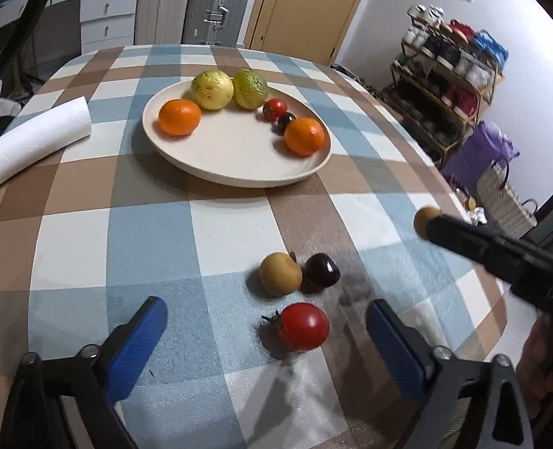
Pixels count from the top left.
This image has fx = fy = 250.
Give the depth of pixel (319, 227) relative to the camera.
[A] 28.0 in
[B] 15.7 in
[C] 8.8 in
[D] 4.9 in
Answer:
C
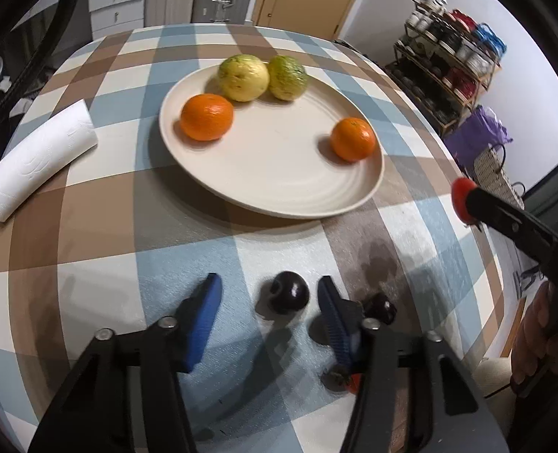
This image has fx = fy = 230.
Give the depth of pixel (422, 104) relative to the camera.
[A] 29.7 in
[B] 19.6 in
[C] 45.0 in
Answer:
C
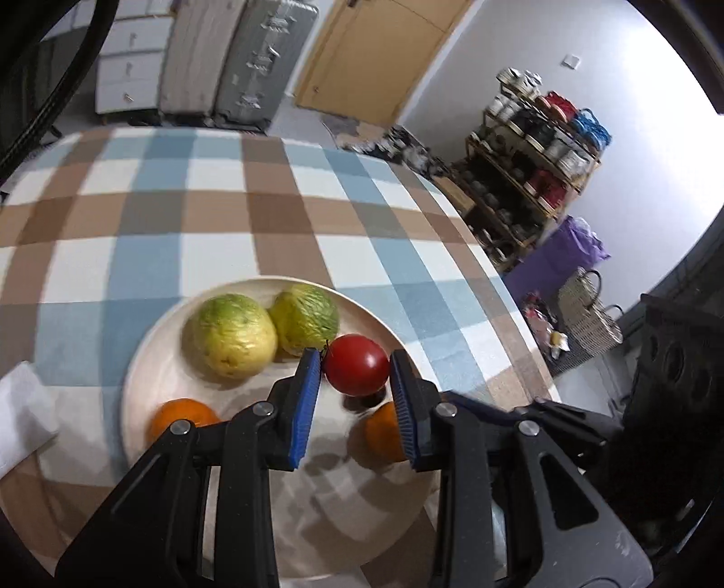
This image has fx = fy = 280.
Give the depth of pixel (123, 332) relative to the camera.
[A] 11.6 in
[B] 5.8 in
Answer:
B
